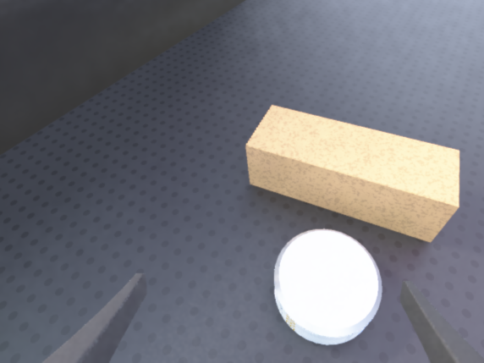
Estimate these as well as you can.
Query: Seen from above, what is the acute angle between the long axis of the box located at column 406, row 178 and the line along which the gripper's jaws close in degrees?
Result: 21
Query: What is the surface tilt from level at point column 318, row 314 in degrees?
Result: 0
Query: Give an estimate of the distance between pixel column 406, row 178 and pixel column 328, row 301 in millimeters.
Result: 124
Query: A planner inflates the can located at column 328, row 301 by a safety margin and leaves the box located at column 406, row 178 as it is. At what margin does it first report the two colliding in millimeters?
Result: 39
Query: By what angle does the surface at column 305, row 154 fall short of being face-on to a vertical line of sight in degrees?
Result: 0
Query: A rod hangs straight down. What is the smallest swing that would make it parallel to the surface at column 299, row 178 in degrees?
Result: 0
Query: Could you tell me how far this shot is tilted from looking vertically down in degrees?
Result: 38
